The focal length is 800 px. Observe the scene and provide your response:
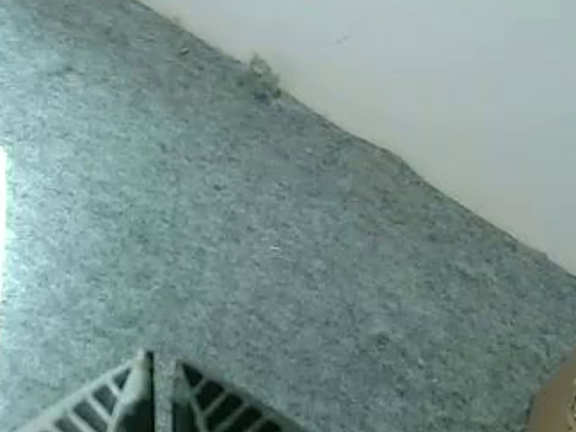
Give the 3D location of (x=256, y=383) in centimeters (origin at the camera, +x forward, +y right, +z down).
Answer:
(32.4, -1.3, 6.8)

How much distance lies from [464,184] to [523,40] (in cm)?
9.7

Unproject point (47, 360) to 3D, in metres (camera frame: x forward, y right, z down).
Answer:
(0.294, -0.090, 0.054)

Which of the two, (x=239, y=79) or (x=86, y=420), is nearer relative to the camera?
(x=86, y=420)

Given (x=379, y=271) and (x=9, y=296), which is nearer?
(x=9, y=296)

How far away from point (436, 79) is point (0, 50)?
254 mm

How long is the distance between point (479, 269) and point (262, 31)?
21.7cm

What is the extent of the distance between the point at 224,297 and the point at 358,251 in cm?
8.0

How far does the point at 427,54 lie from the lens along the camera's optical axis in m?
0.495

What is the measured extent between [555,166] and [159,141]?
24.0 centimetres

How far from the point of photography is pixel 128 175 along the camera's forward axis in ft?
1.267

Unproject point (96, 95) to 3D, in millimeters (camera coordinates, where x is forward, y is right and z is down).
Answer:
(425, -102, -64)

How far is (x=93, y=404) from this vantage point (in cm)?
11.3

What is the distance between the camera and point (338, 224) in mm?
407

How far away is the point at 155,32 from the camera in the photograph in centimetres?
49.3

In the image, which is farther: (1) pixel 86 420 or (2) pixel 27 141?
(2) pixel 27 141

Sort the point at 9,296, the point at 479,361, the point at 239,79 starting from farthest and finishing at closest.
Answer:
the point at 239,79
the point at 479,361
the point at 9,296

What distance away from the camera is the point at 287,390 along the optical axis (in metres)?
0.323

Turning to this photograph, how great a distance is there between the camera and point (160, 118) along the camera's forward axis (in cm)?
43.1

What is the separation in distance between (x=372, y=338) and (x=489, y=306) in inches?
3.50

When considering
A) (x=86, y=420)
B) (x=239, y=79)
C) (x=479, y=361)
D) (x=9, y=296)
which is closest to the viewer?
(x=86, y=420)

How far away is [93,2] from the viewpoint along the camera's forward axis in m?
0.495

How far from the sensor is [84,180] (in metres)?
0.374
